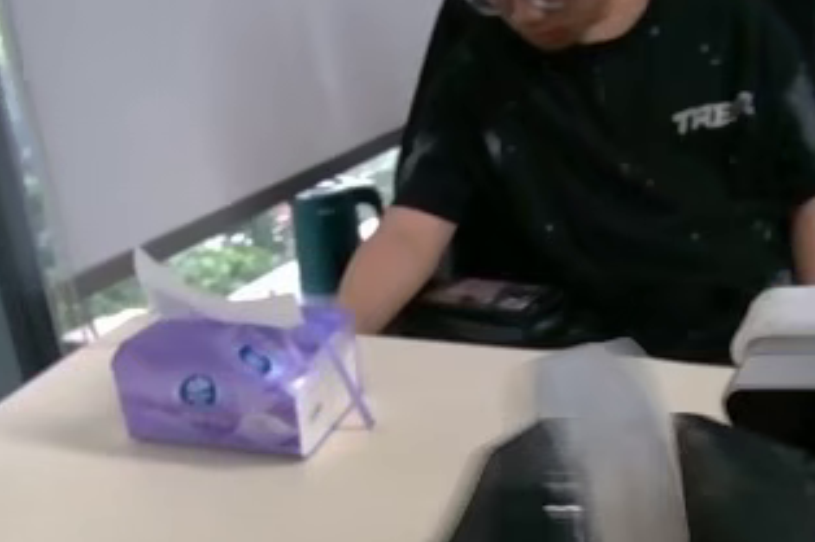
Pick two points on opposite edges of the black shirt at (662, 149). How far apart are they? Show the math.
Real size ≈ 41.5 cm
Opposite edges: (471, 30), (788, 228)
Size in the image = √((788 - 471)² + (228 - 30)²) = 374 px
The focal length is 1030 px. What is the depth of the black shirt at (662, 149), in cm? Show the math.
Depth = focal length × real size / size in the image = 1030 × 41.5 / 374 = 114.3 cm
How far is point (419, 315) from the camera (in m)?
1.064
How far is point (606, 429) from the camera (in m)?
0.097
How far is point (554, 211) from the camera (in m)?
1.113
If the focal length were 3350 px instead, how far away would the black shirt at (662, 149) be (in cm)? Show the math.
Depth = focal length × real size / size in the image = 3350 × 41.5 / 374 = 371.7 cm
